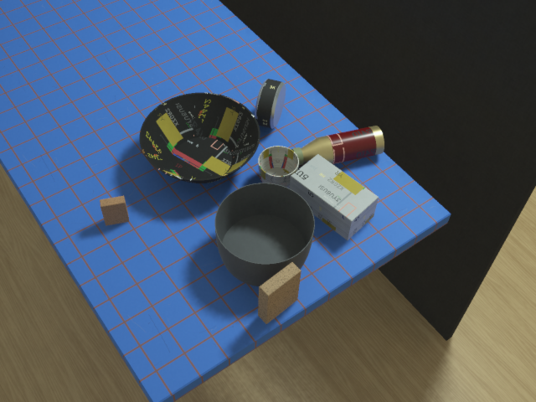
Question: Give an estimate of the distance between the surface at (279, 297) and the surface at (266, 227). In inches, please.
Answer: About 6.5 inches.

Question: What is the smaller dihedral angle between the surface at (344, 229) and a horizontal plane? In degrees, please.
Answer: About 90°.

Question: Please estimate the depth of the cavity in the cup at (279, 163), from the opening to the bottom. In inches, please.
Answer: About 1.8 inches.

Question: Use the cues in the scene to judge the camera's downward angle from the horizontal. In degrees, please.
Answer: About 52°.

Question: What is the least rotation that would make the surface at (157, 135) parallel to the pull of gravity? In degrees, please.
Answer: About 36°.

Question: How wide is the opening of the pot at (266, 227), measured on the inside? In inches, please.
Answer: About 5.8 inches.

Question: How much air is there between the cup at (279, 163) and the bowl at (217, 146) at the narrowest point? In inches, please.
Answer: About 0.5 inches.

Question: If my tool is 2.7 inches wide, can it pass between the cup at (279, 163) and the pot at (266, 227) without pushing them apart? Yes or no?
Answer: No.

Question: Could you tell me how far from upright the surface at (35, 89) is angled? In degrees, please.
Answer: About 90°.

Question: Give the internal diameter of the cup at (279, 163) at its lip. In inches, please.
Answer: About 2.6 inches.

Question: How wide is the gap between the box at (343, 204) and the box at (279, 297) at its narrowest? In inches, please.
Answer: About 5.3 inches.

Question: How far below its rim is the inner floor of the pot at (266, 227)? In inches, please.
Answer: About 2.9 inches.

